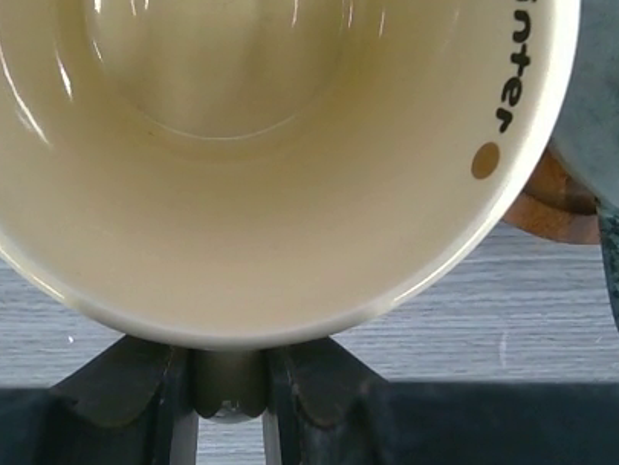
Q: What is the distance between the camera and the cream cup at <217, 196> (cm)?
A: About 12.2 centimeters.
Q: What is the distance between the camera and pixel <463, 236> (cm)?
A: About 9.0 centimeters.
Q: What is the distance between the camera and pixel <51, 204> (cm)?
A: About 9.5 centimeters.
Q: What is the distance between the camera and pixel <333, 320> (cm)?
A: About 9.1 centimeters.
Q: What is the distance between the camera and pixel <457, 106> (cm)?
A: About 10.1 centimeters.
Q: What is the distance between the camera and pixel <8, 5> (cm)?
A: About 9.7 centimeters.
